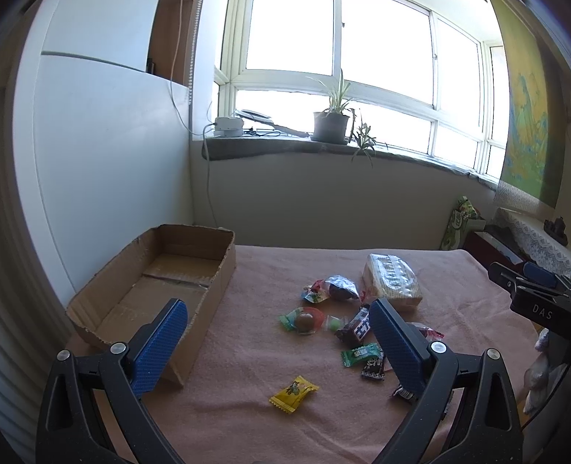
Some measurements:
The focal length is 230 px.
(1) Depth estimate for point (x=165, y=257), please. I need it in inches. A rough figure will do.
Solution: approximately 15 inches
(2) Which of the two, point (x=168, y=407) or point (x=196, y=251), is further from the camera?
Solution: point (x=196, y=251)
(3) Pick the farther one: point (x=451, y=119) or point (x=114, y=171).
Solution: point (x=451, y=119)
